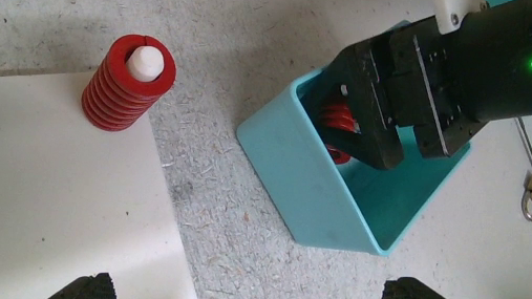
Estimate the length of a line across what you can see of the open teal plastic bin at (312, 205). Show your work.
Real size: about 12.0 cm
Edges: (245, 120), (418, 212)
Apparent size = sqrt((418 - 245)^2 + (212 - 120)^2) = 196 px
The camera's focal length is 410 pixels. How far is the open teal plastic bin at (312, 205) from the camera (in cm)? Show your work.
Depth = focal length * real size / apparent size = 410 * 12.0 / 196 = 25.1 cm
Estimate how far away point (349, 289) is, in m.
0.300
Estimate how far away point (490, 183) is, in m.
0.450
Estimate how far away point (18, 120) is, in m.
0.189
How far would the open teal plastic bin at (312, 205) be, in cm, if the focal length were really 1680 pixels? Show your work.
Depth = focal length * real size / apparent size = 1680 * 12.0 / 196 = 102.9 cm
